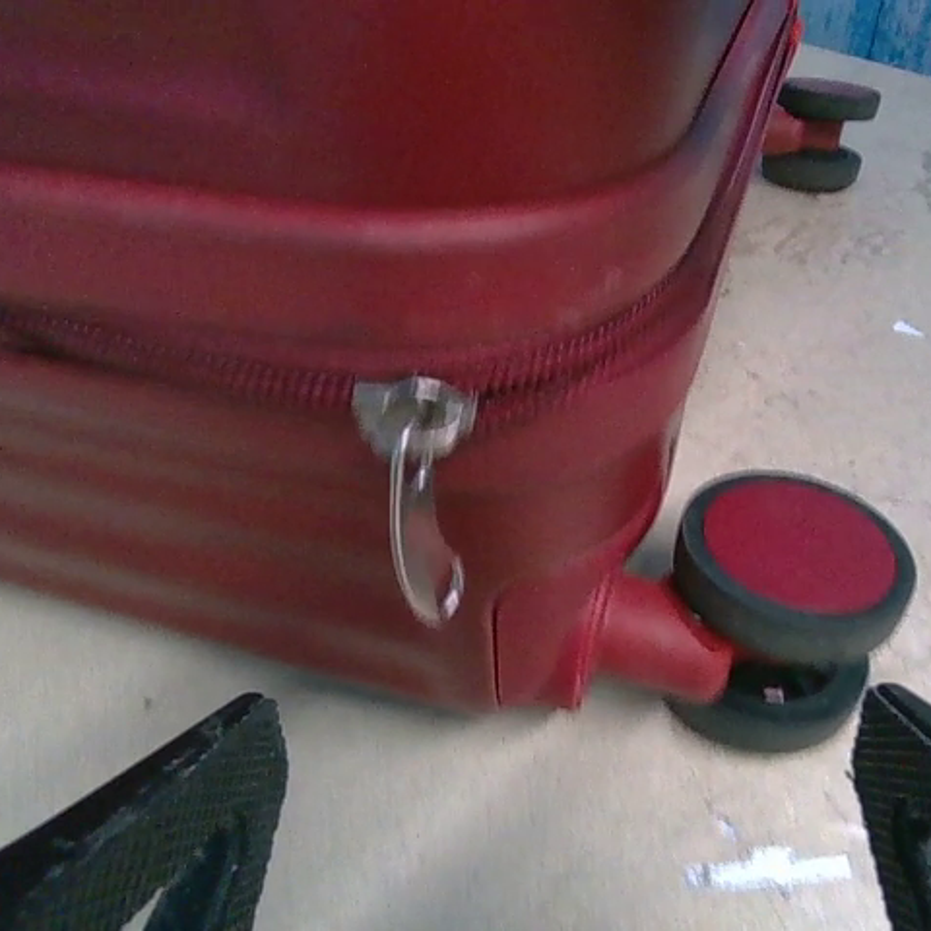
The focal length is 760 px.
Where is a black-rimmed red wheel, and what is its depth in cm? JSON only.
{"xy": [790, 567], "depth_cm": 17.2}
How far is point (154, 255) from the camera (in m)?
0.09
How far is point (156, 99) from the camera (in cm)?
7.6
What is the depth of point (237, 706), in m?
0.09
